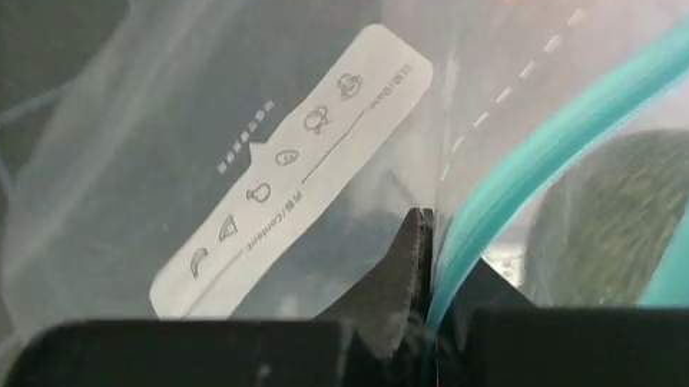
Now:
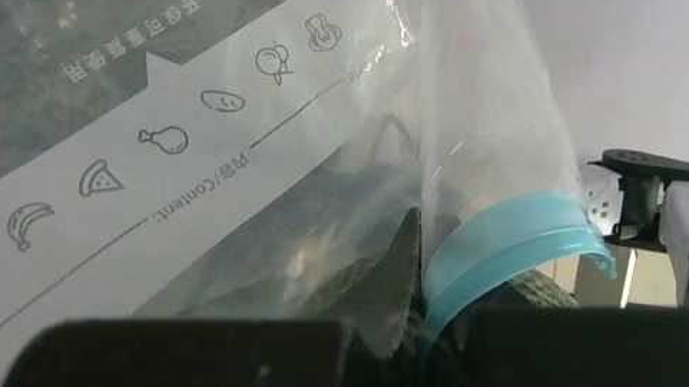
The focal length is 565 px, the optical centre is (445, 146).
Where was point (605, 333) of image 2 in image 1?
on the gripper
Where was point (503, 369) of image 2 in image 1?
on the gripper
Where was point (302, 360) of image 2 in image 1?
on the gripper
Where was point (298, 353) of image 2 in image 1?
on the gripper
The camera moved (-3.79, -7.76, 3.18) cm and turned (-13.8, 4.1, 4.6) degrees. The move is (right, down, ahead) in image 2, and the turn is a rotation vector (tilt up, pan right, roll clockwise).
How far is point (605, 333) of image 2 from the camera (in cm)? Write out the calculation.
Same point in image 1: it moves with the camera, so can't triangulate
Estimated depth ≈ 3.4 cm
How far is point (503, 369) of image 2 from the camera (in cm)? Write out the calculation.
Same point in image 1: it moves with the camera, so can't triangulate
Estimated depth ≈ 3.7 cm
